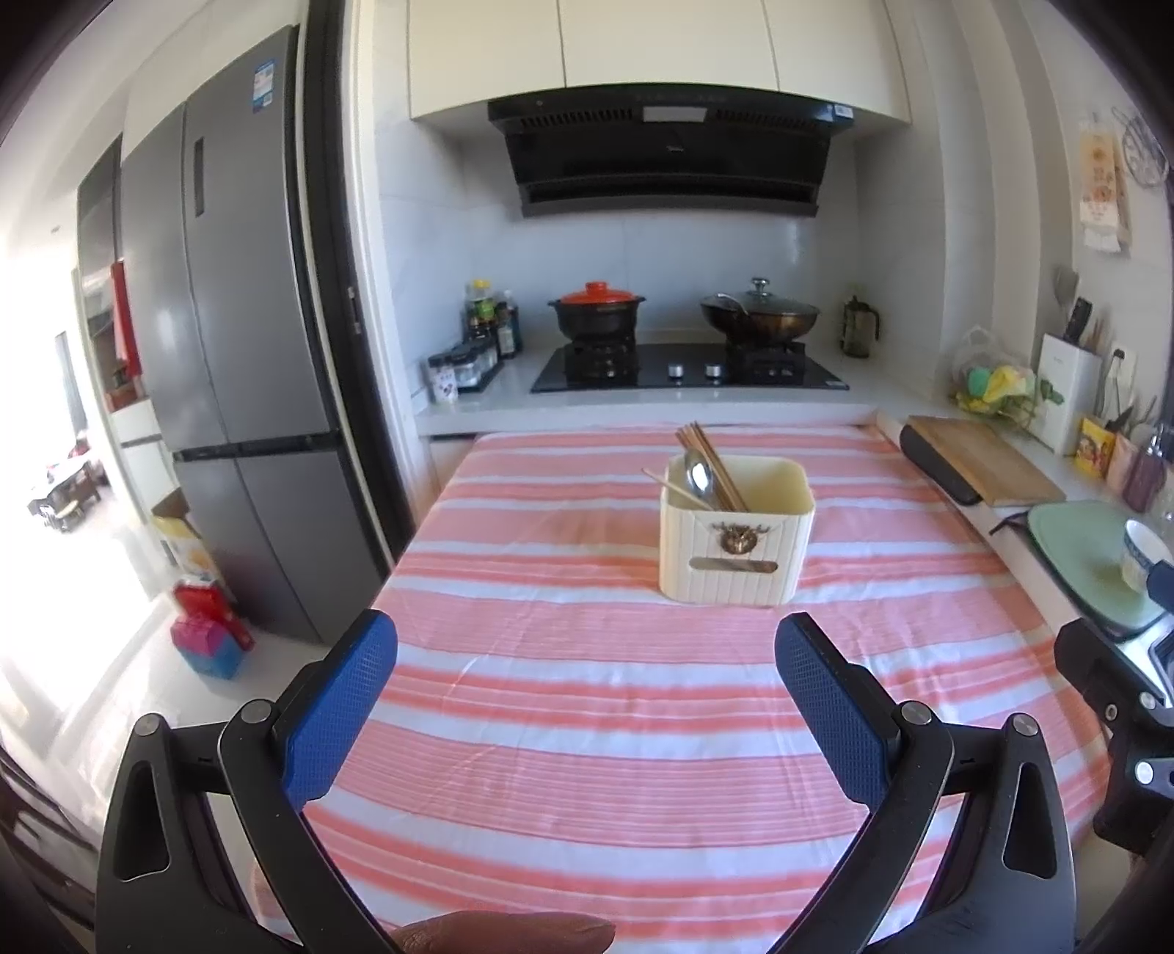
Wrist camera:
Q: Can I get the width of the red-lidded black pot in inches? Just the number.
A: 7.9
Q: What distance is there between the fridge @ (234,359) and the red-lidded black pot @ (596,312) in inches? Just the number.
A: 36.5
